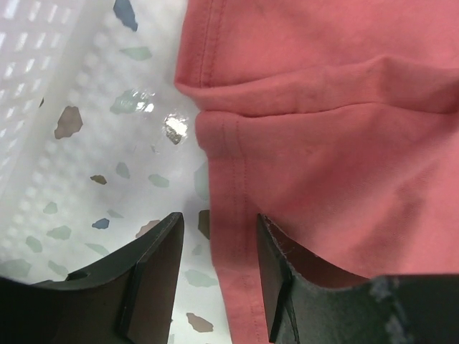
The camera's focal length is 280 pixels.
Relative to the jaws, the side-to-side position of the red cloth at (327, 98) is 2 in right.
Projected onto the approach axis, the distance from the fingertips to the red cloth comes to 1 in.
